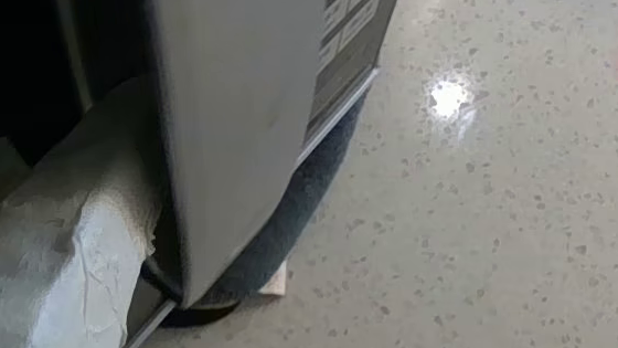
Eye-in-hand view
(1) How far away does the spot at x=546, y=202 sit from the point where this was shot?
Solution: 0.303 m
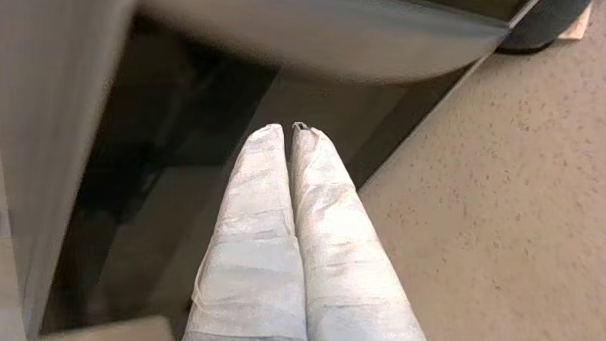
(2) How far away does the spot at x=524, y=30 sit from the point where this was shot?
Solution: 0.335 m
